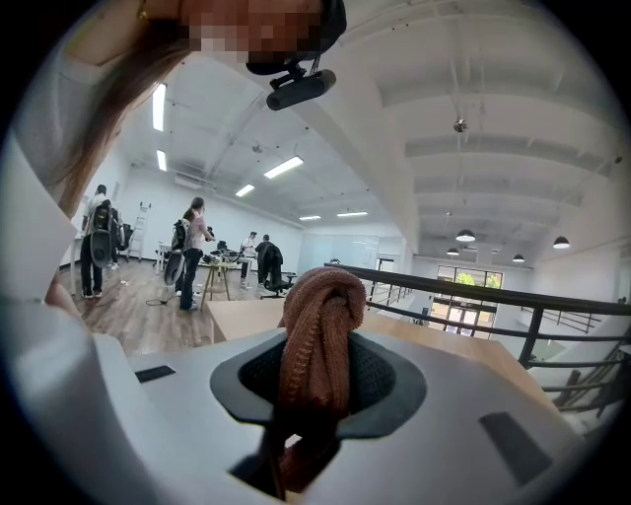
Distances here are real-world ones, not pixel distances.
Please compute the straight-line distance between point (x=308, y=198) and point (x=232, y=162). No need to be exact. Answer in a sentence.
Point (x=308, y=198) and point (x=232, y=162) sit about 3.4 meters from each other.
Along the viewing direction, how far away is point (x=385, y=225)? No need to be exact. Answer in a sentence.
The range from the camera to point (x=385, y=225) is 6.0 meters.
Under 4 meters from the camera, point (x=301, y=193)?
No
